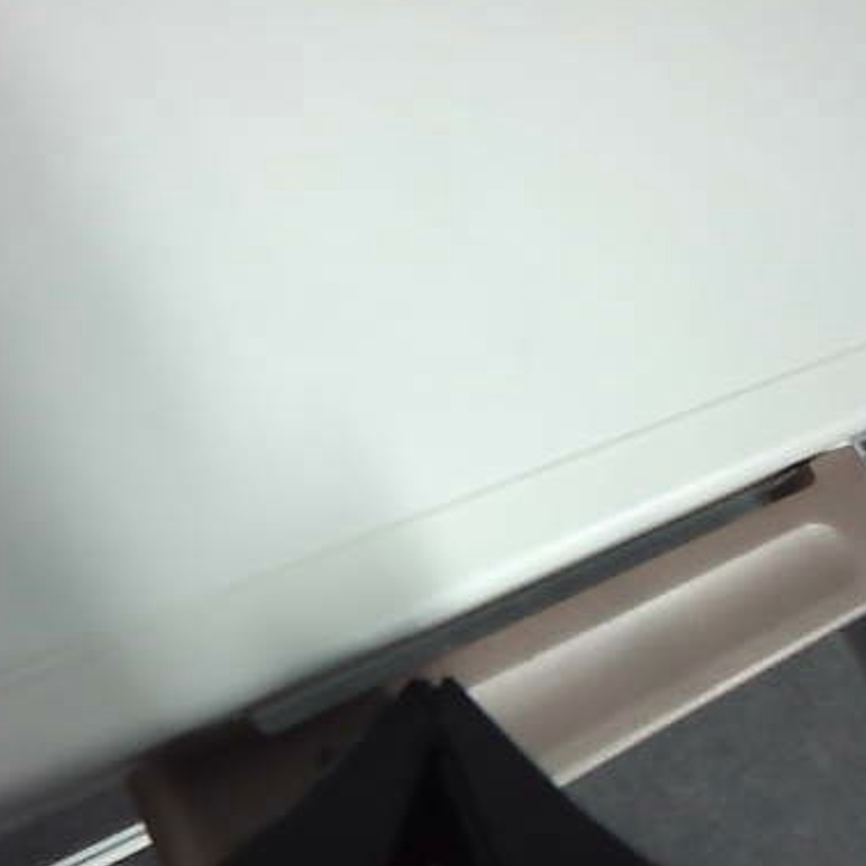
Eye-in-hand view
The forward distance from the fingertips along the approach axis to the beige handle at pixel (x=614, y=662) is 2.6 cm.
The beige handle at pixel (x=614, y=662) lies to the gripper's right.
